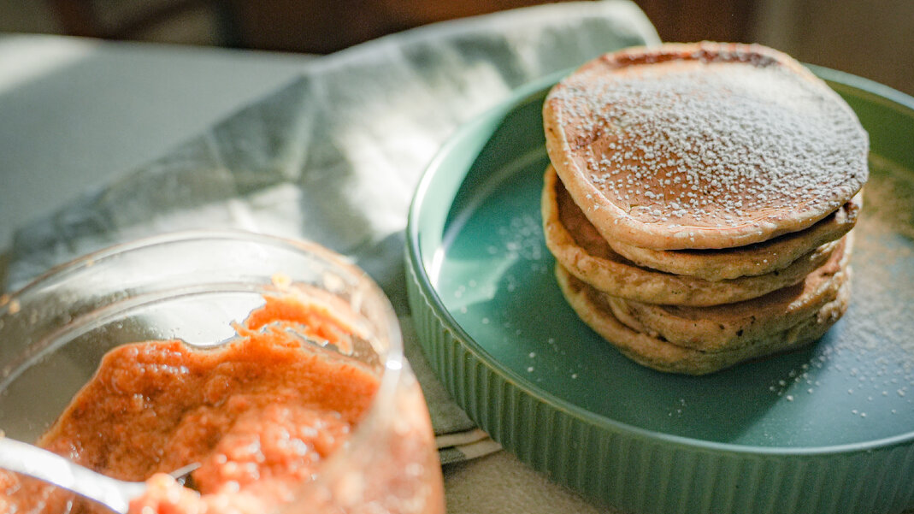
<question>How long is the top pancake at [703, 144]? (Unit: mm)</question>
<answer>Roughly 98 mm</answer>
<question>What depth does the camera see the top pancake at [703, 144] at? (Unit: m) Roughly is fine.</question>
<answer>Roughly 0.39 m</answer>
